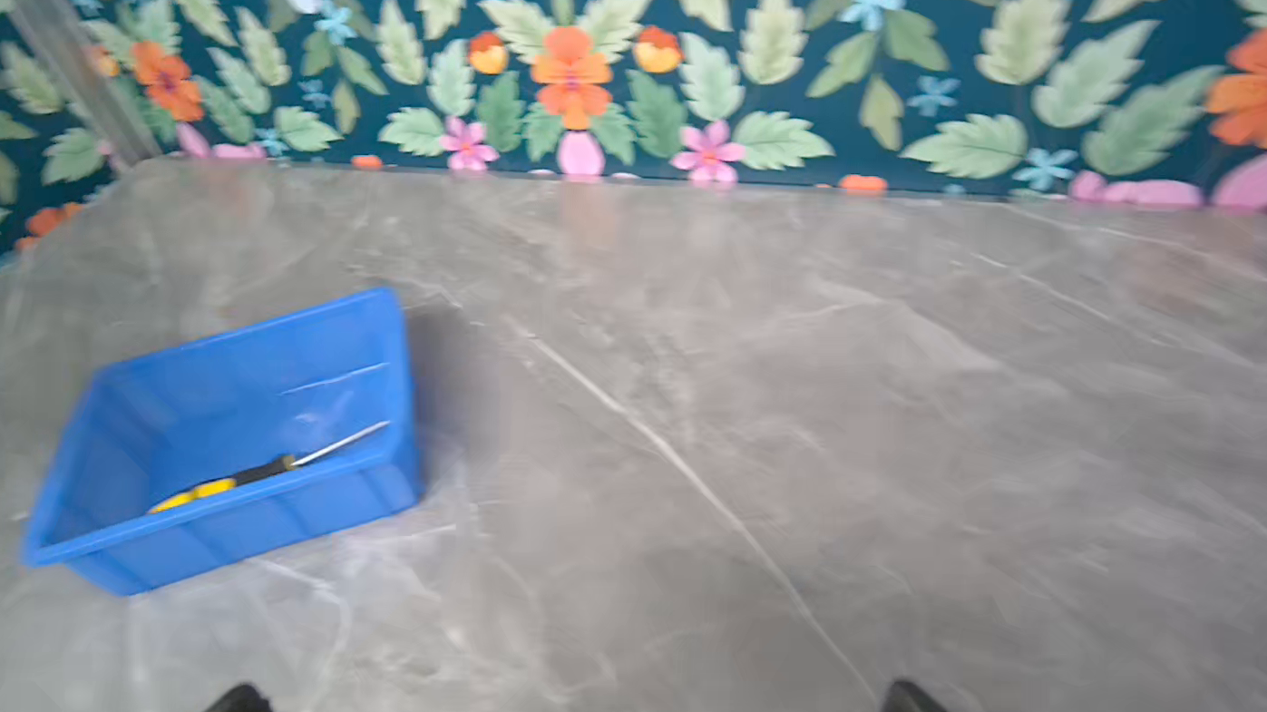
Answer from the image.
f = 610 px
What does the bin seen at (223, 538) measure across (inches)? Leave out the unit.
5.6

Estimate the actual length of the bin seen at (223, 538). (in inches) Leave out the unit.
8.3

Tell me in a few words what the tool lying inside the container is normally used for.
Turning screws.

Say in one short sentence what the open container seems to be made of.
It seems to be made of plastic.

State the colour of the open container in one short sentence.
The open container is blue.

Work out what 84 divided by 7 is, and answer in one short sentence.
84 divided by 7 is 12.

